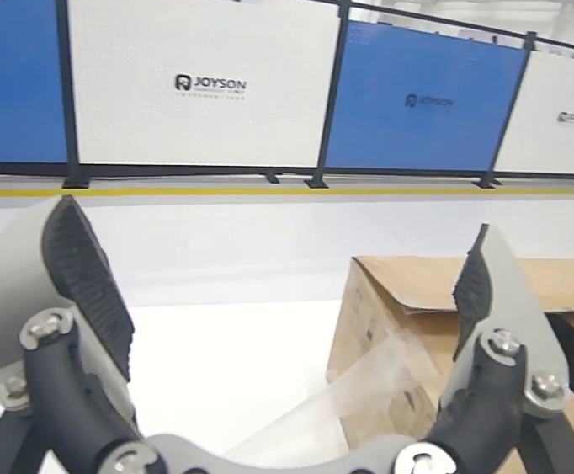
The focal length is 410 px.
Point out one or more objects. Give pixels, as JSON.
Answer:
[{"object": "clear plastic film", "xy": [353, 386]}]

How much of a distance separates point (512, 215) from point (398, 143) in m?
0.896

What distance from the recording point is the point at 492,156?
10.027 ft

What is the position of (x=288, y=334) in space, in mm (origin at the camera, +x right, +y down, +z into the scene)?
(2, 126, 531)

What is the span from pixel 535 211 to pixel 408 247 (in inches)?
53.03

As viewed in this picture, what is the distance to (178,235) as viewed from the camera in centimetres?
191.1

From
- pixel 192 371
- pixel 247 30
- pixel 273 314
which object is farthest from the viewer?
pixel 247 30

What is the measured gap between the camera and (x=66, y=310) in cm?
8.4

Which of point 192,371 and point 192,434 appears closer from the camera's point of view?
point 192,434

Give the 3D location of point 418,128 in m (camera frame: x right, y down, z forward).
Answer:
(0.917, -0.755, 2.761)

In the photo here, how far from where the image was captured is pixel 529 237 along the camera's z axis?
2.438 m

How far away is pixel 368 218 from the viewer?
92.92 inches

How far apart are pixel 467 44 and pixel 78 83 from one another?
7.800 ft

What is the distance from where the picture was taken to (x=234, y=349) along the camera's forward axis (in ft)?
1.628

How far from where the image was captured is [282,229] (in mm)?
2092

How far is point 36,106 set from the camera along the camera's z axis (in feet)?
6.409

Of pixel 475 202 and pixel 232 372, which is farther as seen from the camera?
pixel 475 202

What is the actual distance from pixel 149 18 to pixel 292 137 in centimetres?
105.5
